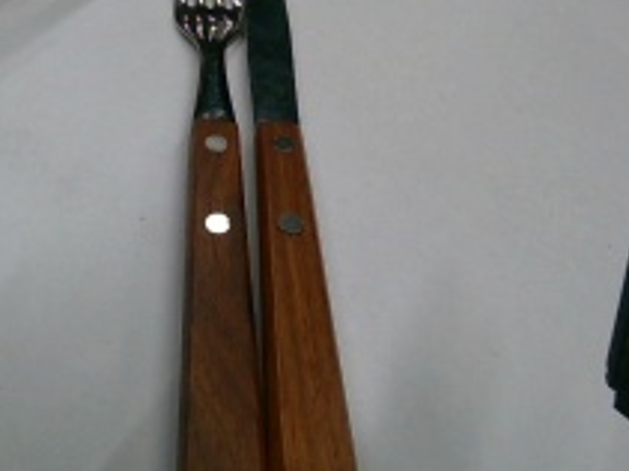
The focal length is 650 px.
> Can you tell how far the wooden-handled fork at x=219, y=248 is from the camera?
146 mm
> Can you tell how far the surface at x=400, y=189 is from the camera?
183 mm
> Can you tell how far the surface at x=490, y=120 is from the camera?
209 mm
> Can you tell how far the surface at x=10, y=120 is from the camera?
172 mm
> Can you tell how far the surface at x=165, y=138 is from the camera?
179 mm
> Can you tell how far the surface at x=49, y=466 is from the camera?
119 mm
